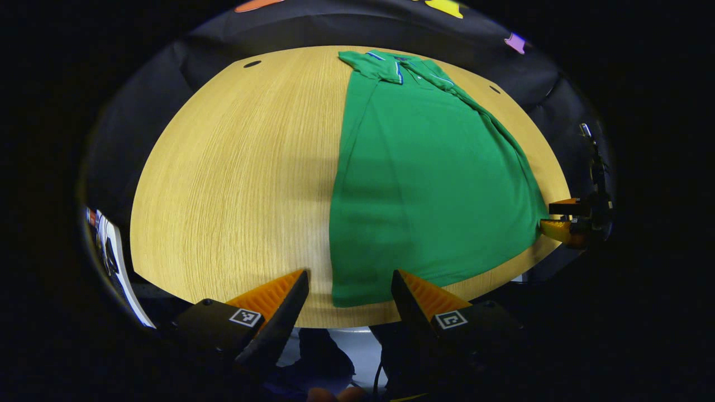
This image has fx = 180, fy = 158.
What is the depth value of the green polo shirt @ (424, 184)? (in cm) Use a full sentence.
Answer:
Seen from the camera, the green polo shirt @ (424, 184) lies at a depth of 17.3 cm.
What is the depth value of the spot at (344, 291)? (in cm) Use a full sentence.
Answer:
Seen from the camera, the spot at (344, 291) lies at a depth of 13.5 cm.
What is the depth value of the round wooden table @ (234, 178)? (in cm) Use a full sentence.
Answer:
Seen from the camera, the round wooden table @ (234, 178) lies at a depth of 15.8 cm.
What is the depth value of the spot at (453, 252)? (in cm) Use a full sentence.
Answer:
Seen from the camera, the spot at (453, 252) lies at a depth of 15.2 cm.
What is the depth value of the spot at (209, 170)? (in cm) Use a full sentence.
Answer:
Seen from the camera, the spot at (209, 170) lies at a depth of 15.8 cm.
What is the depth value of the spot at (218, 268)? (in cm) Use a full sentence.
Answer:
Seen from the camera, the spot at (218, 268) lies at a depth of 12.7 cm.
